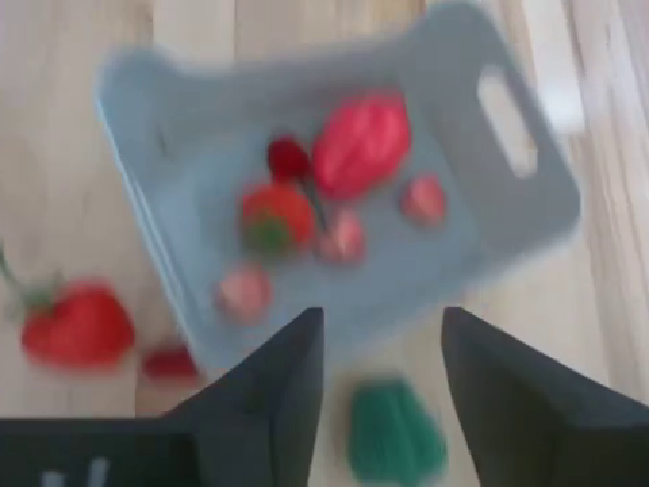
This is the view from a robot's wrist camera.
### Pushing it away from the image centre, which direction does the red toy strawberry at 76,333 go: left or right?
left

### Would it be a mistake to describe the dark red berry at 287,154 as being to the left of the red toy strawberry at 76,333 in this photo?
yes

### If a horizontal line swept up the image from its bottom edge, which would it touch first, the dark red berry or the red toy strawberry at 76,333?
the red toy strawberry

